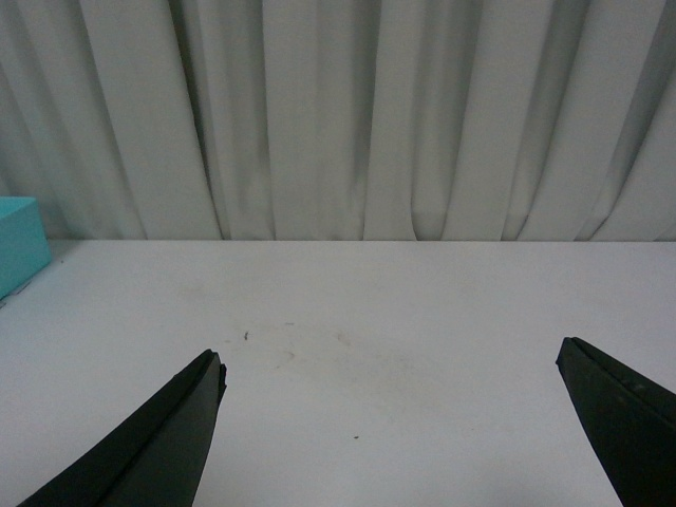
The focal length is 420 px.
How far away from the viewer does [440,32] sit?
1.654 feet

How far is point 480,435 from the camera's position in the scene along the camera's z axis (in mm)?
373

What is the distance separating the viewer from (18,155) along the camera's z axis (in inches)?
23.26

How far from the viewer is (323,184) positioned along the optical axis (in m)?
0.61

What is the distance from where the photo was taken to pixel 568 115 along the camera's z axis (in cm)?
54.4

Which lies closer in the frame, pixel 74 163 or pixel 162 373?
pixel 162 373

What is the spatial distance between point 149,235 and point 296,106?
1.024 ft

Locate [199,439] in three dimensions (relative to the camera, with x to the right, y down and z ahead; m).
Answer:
(-0.029, 0.038, 0.087)

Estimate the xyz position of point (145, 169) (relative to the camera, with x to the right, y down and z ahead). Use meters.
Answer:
(-0.274, -0.127, 0.594)

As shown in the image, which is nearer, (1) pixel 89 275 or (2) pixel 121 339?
(2) pixel 121 339

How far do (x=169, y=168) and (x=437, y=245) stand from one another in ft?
1.38

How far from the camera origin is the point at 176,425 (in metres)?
0.08

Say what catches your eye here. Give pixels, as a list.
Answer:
- bin (21, 249)

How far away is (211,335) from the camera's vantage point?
488 millimetres

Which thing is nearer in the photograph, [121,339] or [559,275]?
[121,339]

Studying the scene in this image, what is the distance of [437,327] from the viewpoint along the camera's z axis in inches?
19.72

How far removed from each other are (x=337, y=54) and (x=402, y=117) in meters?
0.11

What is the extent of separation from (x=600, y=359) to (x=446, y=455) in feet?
1.02
